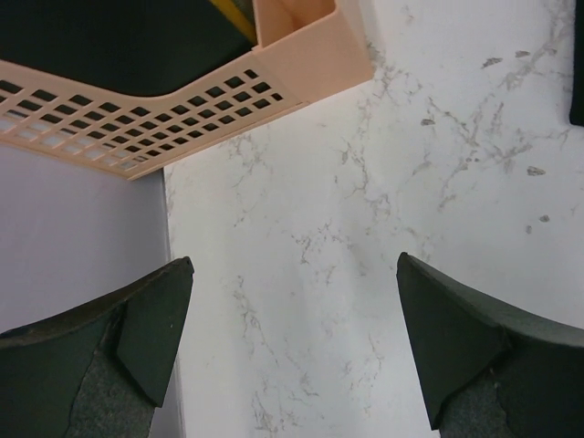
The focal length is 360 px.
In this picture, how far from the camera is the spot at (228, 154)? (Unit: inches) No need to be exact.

15 in

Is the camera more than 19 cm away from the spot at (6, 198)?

Yes

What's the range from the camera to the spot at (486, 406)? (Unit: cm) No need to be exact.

8 cm

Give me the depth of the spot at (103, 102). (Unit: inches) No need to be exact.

12 in

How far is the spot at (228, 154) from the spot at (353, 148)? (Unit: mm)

139 mm

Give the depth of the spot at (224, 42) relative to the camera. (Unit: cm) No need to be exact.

26 cm

